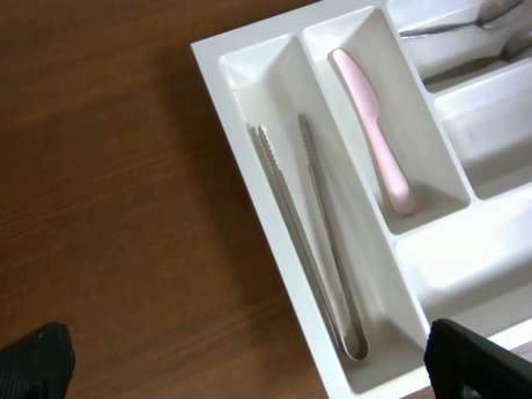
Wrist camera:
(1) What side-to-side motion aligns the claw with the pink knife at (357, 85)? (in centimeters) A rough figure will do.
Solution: Right: 10 centimeters.
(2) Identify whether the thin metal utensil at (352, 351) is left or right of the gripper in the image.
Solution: Right.
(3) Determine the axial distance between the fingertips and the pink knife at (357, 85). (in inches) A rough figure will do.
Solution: 13 inches.
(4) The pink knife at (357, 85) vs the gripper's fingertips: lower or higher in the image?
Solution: Higher.
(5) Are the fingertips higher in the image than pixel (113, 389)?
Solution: Yes.
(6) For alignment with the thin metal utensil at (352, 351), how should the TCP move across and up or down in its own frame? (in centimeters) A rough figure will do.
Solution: Right: 9 centimeters; down: 19 centimeters.
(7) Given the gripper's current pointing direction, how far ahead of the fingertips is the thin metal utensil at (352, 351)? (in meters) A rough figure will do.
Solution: 0.18 meters.
